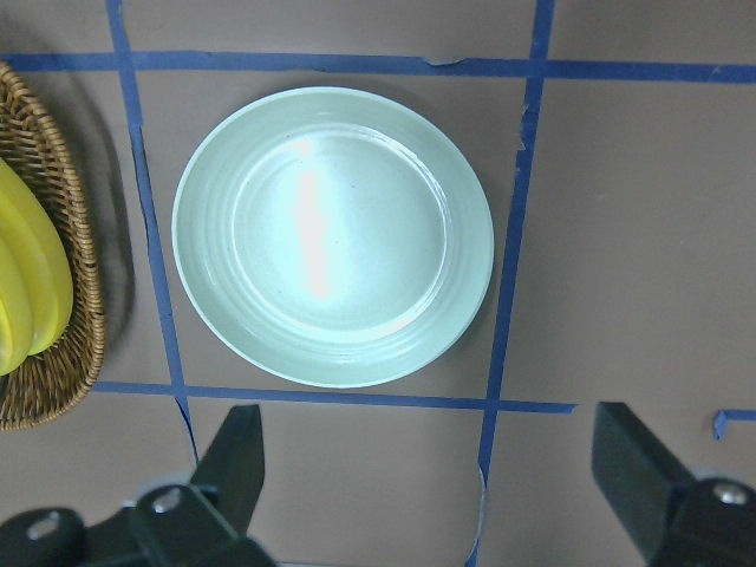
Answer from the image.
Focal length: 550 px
Operator: What planar nudge makes the fingers point straight at the plate @ (334,230)?
Robot: 1.9 inches left, 1.2 inches up
Operator: What is the projected distance from the fingertips to the plate @ (334,230) along the approach direction?
Robot: 8.0 inches
